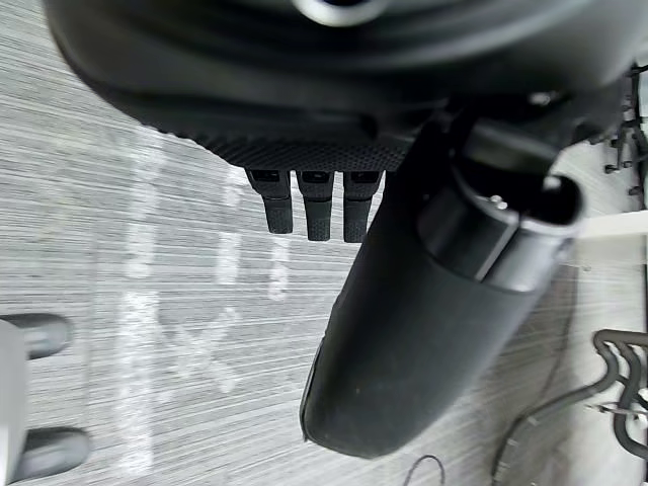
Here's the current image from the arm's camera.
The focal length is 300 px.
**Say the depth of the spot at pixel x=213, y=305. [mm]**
612

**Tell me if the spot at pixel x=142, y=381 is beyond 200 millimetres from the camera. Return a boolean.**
True

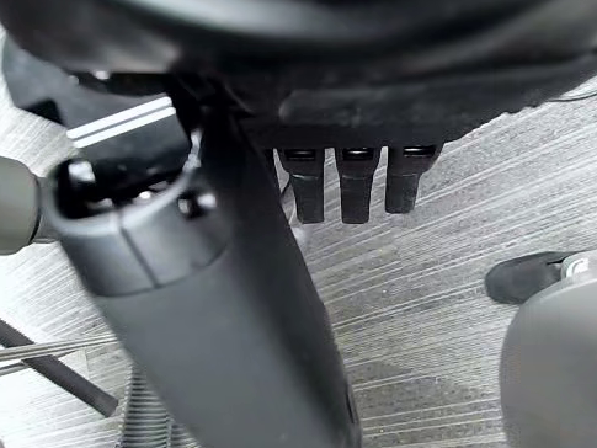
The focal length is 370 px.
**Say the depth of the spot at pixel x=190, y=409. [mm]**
65

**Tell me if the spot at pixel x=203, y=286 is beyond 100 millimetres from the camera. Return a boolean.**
False

